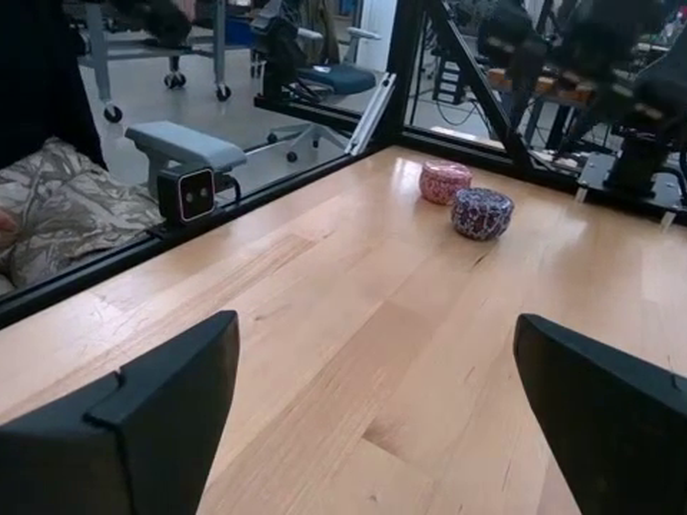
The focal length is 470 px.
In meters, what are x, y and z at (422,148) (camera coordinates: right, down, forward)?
(0.128, -0.176, 0.750)

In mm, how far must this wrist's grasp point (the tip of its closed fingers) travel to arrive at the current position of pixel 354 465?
159

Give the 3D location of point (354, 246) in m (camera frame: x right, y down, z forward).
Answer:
(0.010, -0.010, 0.450)

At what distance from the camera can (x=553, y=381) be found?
91 millimetres

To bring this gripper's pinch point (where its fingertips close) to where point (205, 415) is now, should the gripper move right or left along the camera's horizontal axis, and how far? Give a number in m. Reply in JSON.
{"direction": "left", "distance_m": 0.035}

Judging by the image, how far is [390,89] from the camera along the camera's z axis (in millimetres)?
718

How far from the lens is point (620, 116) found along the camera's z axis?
0.419m

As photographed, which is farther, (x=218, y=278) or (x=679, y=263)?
(x=679, y=263)

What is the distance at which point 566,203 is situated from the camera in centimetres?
61.8

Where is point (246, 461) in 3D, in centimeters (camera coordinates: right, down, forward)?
(-4.9, 10.4, 23.6)

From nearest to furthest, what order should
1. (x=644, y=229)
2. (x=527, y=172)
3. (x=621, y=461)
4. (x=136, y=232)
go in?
(x=621, y=461) < (x=136, y=232) < (x=644, y=229) < (x=527, y=172)

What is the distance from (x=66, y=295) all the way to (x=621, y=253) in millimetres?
530

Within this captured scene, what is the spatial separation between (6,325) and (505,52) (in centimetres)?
46.5

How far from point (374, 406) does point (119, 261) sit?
238 millimetres

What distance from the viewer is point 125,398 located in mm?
66

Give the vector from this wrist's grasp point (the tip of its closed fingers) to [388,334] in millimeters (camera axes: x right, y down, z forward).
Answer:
(23, 37, 230)

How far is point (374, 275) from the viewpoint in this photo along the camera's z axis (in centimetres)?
40.9

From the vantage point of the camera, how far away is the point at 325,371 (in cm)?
29.9

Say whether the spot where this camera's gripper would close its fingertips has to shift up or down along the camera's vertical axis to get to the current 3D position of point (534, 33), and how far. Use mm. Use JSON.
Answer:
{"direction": "up", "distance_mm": 219}

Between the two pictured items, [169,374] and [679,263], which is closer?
[169,374]

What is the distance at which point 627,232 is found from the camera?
22.01 inches

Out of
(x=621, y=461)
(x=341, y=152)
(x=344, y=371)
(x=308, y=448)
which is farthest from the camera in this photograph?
(x=341, y=152)

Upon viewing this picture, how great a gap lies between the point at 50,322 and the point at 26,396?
0.068 meters

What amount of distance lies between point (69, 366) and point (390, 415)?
193mm

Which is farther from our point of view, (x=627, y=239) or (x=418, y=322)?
(x=627, y=239)

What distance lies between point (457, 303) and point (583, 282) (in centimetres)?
14.5

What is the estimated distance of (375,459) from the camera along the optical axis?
0.246 m
